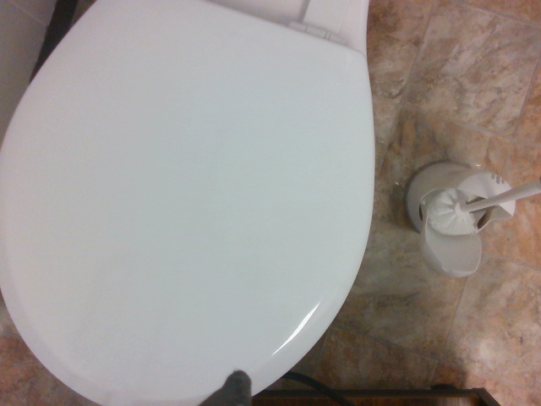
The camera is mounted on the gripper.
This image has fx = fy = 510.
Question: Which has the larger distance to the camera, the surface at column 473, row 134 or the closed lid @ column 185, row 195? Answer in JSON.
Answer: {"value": "surface at column 473, row 134"}

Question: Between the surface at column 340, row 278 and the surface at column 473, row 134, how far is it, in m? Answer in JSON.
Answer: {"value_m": 0.519}

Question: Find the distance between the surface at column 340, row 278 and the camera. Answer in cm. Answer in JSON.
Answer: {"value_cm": 41.8}

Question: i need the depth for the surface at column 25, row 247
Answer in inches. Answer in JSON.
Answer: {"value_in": 16.6}

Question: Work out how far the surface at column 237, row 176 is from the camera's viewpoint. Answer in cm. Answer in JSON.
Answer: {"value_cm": 41.6}

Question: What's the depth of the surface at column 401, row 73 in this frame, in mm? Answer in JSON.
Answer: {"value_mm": 834}

